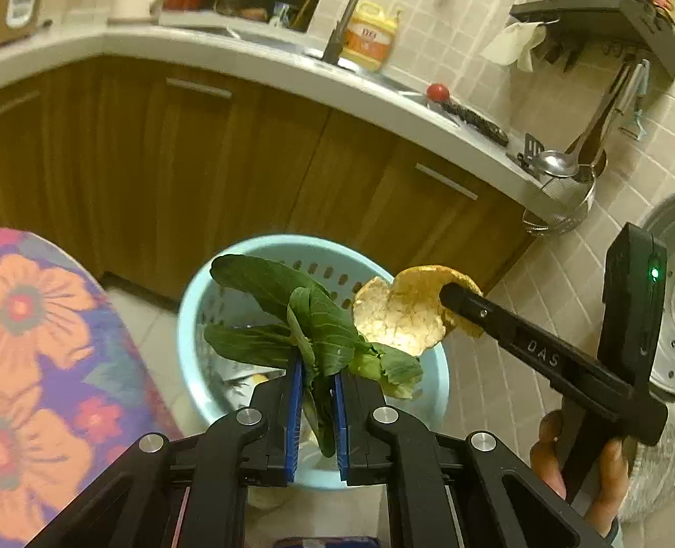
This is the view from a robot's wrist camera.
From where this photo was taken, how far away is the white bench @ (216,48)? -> The white bench @ (216,48) sits about 418 mm away.
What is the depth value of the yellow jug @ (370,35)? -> Estimated at 762 mm.
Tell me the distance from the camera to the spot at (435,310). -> I'd say 219 mm.
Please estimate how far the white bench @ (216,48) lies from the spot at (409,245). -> ~556 mm
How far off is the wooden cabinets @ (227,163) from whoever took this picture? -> I'd estimate 583 mm.
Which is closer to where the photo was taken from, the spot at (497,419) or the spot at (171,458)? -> The spot at (171,458) is nearer the lens.
